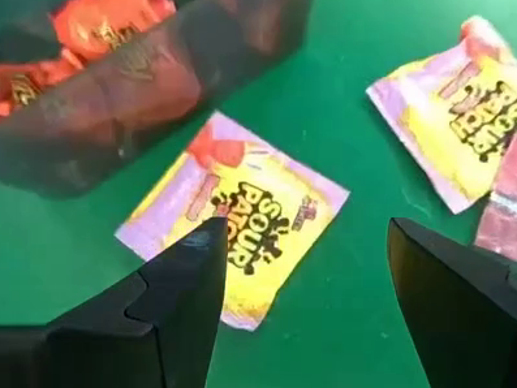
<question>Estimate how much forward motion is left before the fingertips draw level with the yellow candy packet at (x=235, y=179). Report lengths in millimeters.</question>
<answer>97 millimeters</answer>
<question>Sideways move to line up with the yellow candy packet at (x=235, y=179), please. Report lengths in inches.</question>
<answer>1.3 inches to the left</answer>
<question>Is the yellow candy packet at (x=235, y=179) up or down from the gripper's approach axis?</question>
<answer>down</answer>
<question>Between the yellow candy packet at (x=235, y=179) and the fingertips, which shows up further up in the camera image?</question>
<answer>the yellow candy packet at (x=235, y=179)</answer>
